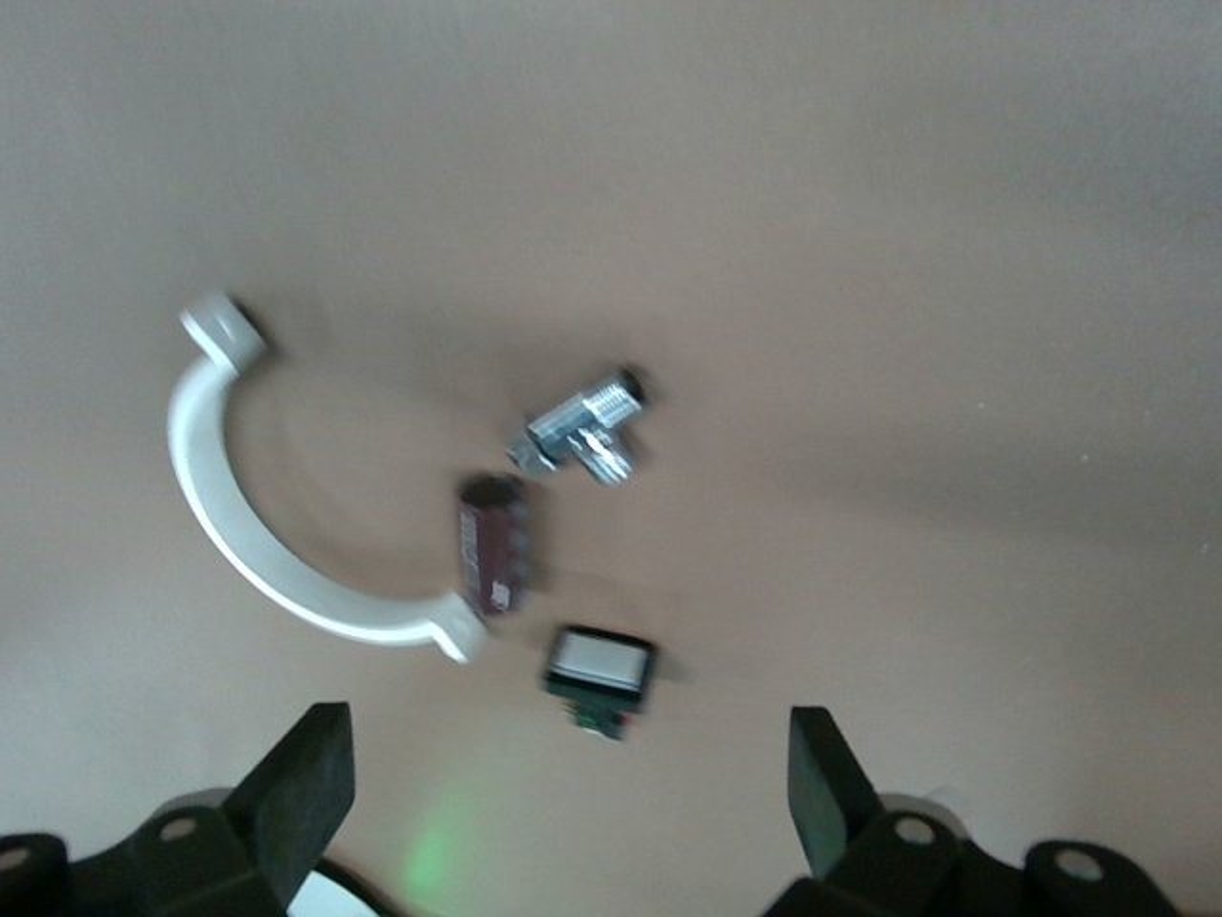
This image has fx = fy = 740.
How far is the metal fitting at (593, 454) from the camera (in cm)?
30.7
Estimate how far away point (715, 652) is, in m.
0.35
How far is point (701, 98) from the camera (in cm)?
23.7
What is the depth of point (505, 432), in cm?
32.0
